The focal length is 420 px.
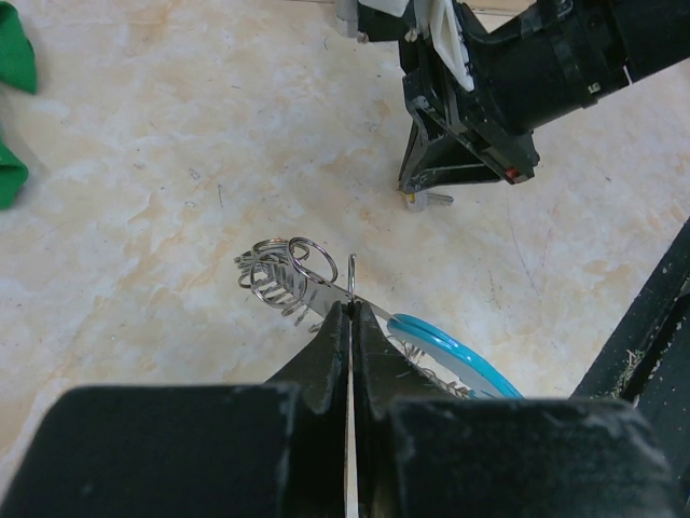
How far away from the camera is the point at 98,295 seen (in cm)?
26.2

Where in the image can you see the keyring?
(285,276)

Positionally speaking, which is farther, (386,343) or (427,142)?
(427,142)

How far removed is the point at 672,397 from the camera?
334 mm

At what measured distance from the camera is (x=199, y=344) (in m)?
0.266

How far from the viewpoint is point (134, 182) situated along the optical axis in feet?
0.967

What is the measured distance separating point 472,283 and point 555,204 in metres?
0.128

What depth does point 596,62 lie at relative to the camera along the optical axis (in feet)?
0.634

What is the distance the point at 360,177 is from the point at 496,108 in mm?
143

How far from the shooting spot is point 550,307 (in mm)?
342

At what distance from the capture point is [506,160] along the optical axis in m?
0.239

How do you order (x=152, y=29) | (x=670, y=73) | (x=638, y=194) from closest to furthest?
(x=152, y=29) → (x=638, y=194) → (x=670, y=73)

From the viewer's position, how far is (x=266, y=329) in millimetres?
279

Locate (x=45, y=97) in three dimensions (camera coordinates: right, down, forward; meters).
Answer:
(-0.221, -0.118, 0.303)

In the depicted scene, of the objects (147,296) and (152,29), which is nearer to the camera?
(147,296)

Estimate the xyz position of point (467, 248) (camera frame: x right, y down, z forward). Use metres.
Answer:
(0.095, -0.009, 0.343)

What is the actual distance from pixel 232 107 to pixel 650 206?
0.409 m

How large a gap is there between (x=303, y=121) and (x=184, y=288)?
6.65 inches
